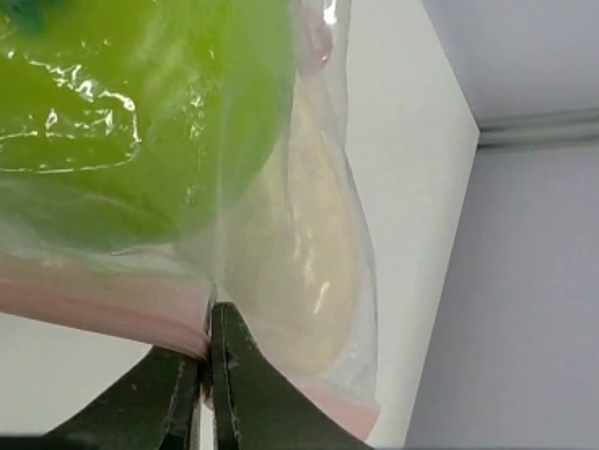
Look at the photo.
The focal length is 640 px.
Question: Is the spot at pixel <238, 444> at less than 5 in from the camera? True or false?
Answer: True

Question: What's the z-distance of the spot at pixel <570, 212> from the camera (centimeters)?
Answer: 72.4 cm

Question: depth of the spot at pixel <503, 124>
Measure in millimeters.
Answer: 811 mm

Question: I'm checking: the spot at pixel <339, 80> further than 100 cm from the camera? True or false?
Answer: False

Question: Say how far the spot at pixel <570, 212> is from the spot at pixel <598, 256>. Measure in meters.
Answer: 0.063 m

